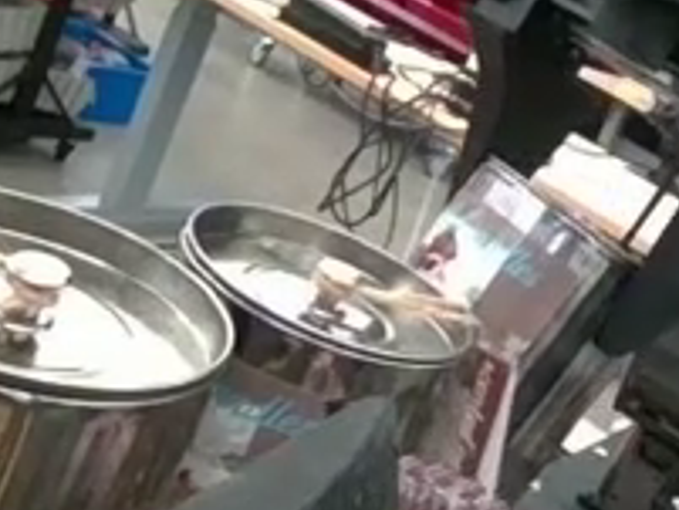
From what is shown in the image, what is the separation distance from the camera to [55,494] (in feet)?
0.668

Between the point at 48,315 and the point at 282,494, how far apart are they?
136 millimetres

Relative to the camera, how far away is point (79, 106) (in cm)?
313.3

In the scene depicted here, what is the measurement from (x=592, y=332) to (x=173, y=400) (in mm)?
158

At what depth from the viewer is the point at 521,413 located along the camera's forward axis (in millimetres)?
308

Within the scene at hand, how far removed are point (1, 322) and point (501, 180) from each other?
17.7 centimetres

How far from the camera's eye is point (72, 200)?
290.4cm

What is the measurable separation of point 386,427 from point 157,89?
2.837 m

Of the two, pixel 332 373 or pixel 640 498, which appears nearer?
pixel 332 373

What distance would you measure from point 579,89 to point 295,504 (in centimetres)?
30.0

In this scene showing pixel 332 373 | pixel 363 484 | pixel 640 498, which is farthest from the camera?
pixel 640 498

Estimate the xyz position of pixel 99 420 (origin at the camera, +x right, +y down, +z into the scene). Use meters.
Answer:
(-0.039, 0.028, 0.200)

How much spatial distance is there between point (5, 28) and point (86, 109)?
0.365 meters

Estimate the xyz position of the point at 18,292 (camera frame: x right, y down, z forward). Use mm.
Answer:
(-55, 7, 215)

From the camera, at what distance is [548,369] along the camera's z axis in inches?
12.48

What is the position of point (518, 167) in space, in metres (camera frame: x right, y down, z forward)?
(0.063, -0.031, 0.380)

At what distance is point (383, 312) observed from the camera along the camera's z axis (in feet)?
0.913

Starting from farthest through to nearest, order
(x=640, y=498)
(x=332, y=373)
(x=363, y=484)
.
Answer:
(x=640, y=498)
(x=332, y=373)
(x=363, y=484)

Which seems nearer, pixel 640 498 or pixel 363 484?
pixel 363 484

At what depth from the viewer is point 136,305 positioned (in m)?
0.232

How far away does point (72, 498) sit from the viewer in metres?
0.207

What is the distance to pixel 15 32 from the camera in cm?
287.9
